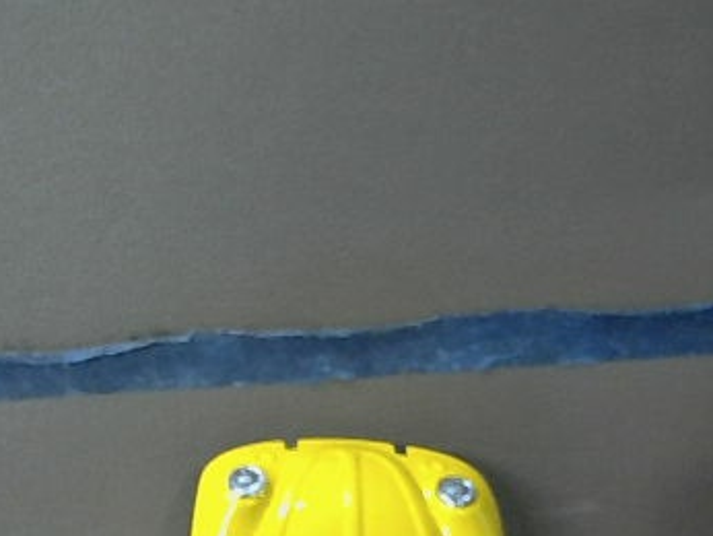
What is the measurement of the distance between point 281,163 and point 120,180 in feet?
0.087

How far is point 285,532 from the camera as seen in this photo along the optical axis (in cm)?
13.9

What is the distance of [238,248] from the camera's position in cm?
15.7

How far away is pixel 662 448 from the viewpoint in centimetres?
16.7

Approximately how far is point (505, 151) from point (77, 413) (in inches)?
3.28

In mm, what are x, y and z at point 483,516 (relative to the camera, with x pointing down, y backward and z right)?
(37, -145, 19)

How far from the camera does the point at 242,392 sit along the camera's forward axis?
0.521ft

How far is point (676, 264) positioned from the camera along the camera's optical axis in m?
0.165

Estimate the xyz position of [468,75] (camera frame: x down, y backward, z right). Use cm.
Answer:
(-3.2, -16.0, 1.8)

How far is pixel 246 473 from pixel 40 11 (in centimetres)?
8.1

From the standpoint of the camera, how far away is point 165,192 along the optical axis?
15.6 cm

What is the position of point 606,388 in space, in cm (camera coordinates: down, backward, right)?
(2.0, -16.5, 4.2)

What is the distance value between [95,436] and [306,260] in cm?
4.5

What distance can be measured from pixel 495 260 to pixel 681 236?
0.104 feet

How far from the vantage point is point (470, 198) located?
0.161 metres

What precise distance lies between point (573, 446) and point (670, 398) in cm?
1.8

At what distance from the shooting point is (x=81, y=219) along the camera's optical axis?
15.5 cm

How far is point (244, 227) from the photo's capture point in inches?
6.20
